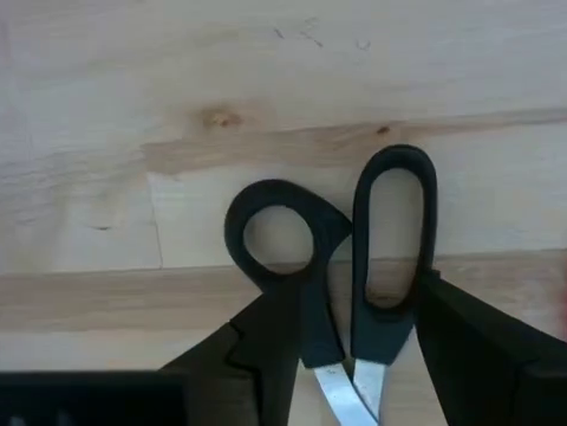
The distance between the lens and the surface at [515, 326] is 0.068 meters.
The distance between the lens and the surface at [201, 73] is 0.146 meters.
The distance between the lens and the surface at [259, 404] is 0.062 meters.
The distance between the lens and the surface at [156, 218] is 0.164 meters.
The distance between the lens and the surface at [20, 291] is 0.190 meters.
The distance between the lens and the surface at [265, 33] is 0.137 meters.
